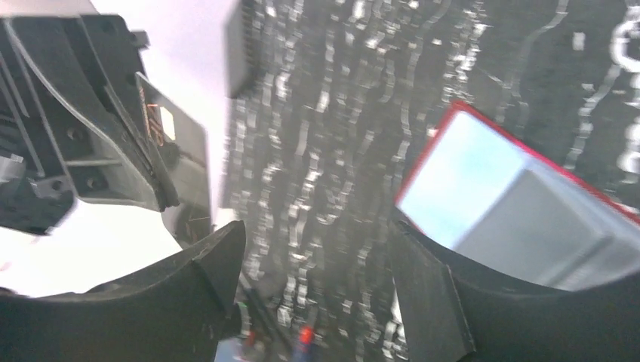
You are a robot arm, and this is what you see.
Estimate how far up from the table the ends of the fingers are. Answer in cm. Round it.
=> 15 centimetres
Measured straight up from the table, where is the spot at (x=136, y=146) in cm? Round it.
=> 22 centimetres
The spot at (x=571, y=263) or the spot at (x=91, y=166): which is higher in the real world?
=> the spot at (x=91, y=166)
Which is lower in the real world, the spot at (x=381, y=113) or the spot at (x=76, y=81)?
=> the spot at (x=381, y=113)
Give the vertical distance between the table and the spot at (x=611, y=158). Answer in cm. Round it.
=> 0 centimetres
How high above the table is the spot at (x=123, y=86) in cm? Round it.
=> 22 centimetres
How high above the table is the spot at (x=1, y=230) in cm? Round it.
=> 30 centimetres
